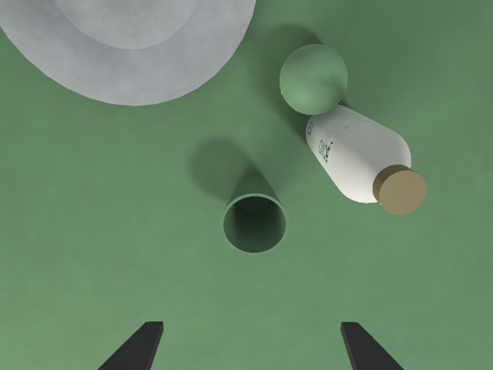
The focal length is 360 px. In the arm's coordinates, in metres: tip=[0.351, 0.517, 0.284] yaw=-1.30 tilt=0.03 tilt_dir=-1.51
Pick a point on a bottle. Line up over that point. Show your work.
Bottle: at (366, 159)
Where the gripper would land: (247, 152)
Gap right in the image ≈ 0.081 m
Gap up in the image ≈ 0.037 m
Image right, in the arm's axes = (cos(yaw), sin(yaw)) = (cos(-1.30), sin(-1.30)) = (0.267, -0.964)
Image up, in the arm's axes = (-sin(yaw), cos(yaw)) = (0.964, 0.267)
Move = gap right · image right + gap up · image up = 0.081 · (0.267, -0.964) + 0.037 · (0.964, 0.267) = (0.057, -0.068) m
New position = tip + move = (0.351, 0.517) + (0.057, -0.068) = (0.408, 0.449) m
Distance to move = √(0.057² + (-0.068)²) = 0.089 m
Lined up before moving (within 0.02 m)? 0.089 ≥ 0.02, so no
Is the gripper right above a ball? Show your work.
Ball: at (313, 79)
Where the gripper would land: (247, 152)
Gap right in the image ≈ 0.058 m
Gap up in the image ≈ 0.085 m
Image right, in the arm's axes = (cos(yaw), sin(yaw)) = (cos(-1.30), sin(-1.30)) = (0.267, -0.964)
Image up, in the arm's axes = (-sin(yaw), cos(yaw)) = (0.964, 0.267)
Move = gap right · image right + gap up · image up = 0.058 · (0.267, -0.964) + 0.085 · (0.964, 0.267) = (0.097, -0.033) m
New position = tip + move = (0.351, 0.517) + (0.097, -0.033) = (0.448, 0.484) m
Distance to move = √(0.097² + (-0.033)²) = 0.102 m
Lined up (within 0.02 m)? 0.102 ≥ 0.02, so no
